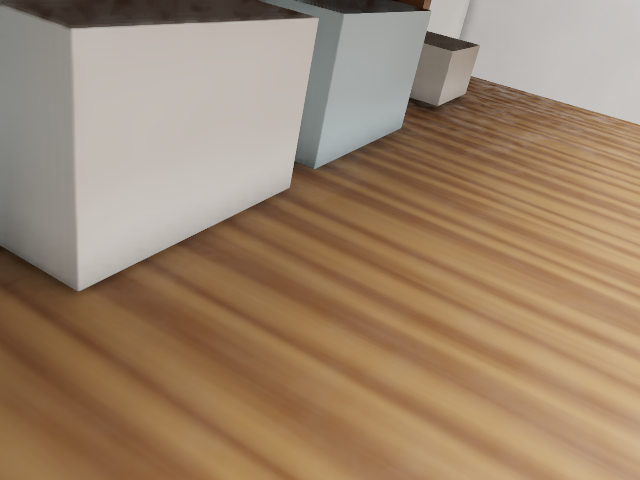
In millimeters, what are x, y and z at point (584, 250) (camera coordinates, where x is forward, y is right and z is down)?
(622, 292, 12)

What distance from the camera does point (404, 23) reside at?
750 millimetres

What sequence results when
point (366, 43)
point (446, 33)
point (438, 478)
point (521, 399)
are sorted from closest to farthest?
point (438, 478)
point (521, 399)
point (366, 43)
point (446, 33)

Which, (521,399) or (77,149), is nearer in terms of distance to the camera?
(77,149)

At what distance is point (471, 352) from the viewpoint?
1.386ft

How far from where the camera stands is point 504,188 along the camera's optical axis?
0.750 m

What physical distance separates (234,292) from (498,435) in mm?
212

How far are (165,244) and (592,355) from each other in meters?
0.356

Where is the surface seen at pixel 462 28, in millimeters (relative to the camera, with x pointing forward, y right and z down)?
(2215, 560, -831)

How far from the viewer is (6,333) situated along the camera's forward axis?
352 mm

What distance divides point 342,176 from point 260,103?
198mm

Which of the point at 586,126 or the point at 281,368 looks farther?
the point at 586,126

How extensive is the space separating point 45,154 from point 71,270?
0.269 ft

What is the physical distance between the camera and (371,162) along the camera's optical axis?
74.3 cm

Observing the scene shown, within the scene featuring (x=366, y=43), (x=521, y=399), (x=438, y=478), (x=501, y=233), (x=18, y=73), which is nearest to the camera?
(x=438, y=478)

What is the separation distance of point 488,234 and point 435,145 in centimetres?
28.4

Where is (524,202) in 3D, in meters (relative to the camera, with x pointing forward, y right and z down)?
(0.718, 0.260, -0.048)

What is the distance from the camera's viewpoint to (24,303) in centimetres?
37.9

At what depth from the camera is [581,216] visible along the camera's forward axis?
2.335 feet

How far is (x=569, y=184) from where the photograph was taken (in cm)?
81.5

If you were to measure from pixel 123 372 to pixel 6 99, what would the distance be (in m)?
0.191

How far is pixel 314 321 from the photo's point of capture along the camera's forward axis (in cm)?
42.0
